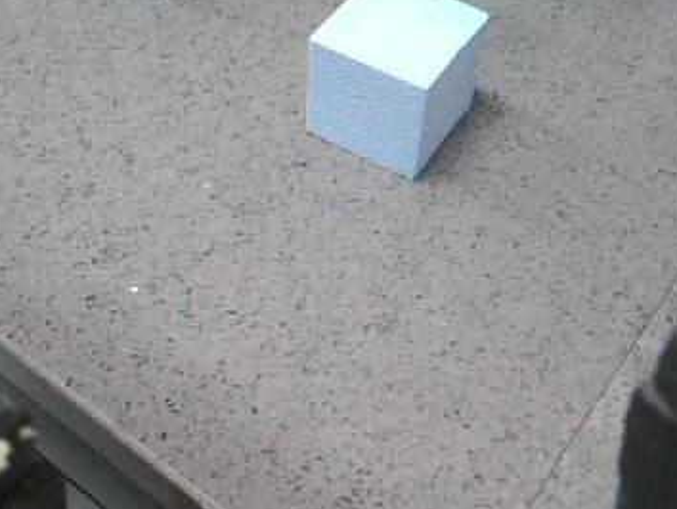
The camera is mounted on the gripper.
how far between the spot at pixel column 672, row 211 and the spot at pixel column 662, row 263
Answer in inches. Roughly 1.2in in a straight line.
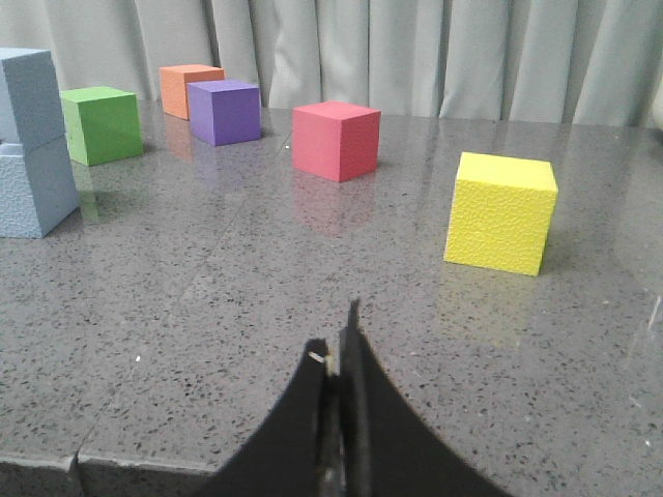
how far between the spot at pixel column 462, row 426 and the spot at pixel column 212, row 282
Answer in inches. Roughly 6.6in in a straight line.
